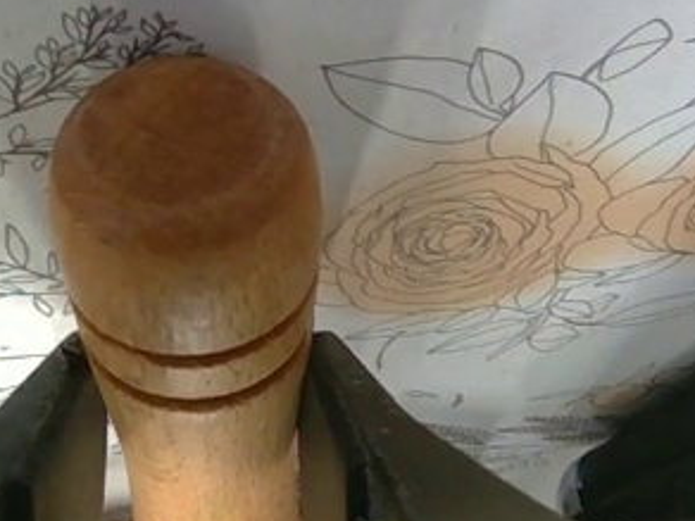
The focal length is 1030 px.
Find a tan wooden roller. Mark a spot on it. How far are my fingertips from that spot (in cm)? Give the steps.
Where the fingertips would meet: pixel (201, 348), depth ≈ 14.9 cm
Tan wooden roller: pixel (186, 210), depth ≈ 10.1 cm
Ahead = object depth − fingertip depth = 10.1 − 14.9 = -4.8 cm
Right of the fingertips ≈ -0.1 cm
Down from the fingertips ≈ -1.9 cm
Straight-line distance = √(ahead² + right² + down²) = √((-4.8)² + (-0.1)² + (-1.9)²) = 5.2 cm
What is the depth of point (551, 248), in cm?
15.3
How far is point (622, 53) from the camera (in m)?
0.12
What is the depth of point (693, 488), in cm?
18.5
